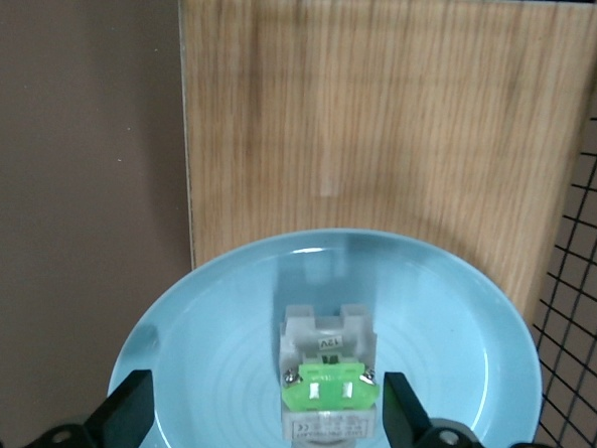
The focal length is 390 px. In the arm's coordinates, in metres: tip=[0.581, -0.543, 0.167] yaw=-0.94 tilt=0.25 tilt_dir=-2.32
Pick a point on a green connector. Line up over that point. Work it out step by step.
Green connector: pixel (329, 388)
Spot straight below the gripper: (268, 371)
Offset right in the picture: about 0.024 m
Offset up in the picture: about 0.014 m, after correcting for the viewing angle (in raw pixels, the point is below the landing spot)
Picture right, in the arm's axes = (cos(yaw), sin(yaw)) = (cos(-0.94), sin(-0.94)) = (0.590, -0.808)
Picture up, in the arm's axes = (-sin(yaw), cos(yaw)) = (0.808, 0.590)
Move = offset right * picture right + offset up * picture up = 0.024 * (0.590, -0.808) + 0.014 * (0.808, 0.590) = (0.025, -0.011) m
Goal = tip + move = (0.581, -0.543) + (0.025, -0.011) = (0.606, -0.554) m
Length of the move = sqrt(0.025^2 + (-0.011)^2) = 0.027 m
Lined up before moving (within 0.02 m)? 0.027 >= 0.02, so no
